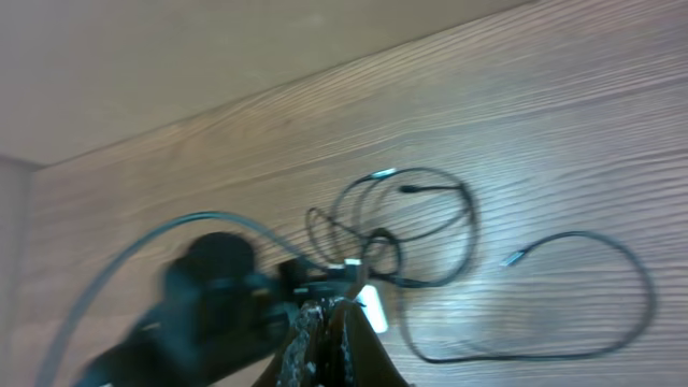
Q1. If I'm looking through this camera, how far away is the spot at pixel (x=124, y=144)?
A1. Maybe 78 centimeters.

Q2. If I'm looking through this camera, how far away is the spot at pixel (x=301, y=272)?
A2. Maybe 35 centimeters.

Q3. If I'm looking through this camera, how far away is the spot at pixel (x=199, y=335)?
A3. Maybe 24 centimeters.

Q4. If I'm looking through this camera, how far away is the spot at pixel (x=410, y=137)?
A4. Maybe 52 centimeters.

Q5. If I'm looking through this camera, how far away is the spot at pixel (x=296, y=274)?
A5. Maybe 35 centimeters.

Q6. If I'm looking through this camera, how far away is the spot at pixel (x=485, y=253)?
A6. Maybe 45 centimeters.

